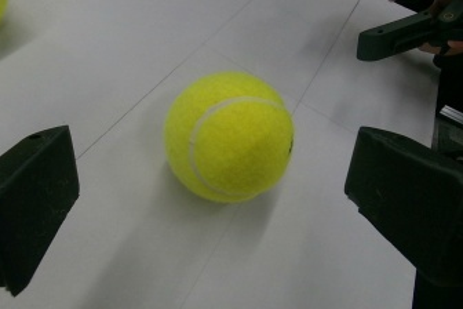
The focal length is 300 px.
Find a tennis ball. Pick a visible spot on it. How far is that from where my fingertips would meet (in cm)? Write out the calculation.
Where the fingertips would meet: pixel (206, 152), depth: about 10.8 cm
Tennis ball: pixel (228, 122), depth: about 12.8 cm
Ahead = object depth - fingertip depth = 12.8 - 10.8 = 2.0 cm
Right of the fingertips: about 1.0 cm
Down from the fingertips: about -1.4 cm
Straight-line distance = sqrt(ahead^2 + right^2 + down^2) = sqrt(2.0^2 + 1.0^2 + (-1.4)^2) = 2.6 cm
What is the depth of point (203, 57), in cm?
24.0
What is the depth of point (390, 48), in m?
0.204
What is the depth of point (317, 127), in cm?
22.7
